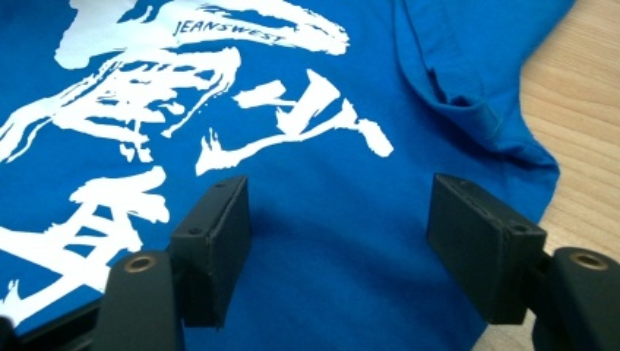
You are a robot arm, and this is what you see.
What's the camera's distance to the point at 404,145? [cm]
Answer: 10.9
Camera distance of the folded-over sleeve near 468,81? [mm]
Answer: 123
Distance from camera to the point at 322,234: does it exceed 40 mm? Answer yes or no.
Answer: Yes
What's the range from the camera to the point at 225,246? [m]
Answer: 0.070
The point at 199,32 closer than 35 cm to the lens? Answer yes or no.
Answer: Yes
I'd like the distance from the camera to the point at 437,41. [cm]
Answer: 14.2
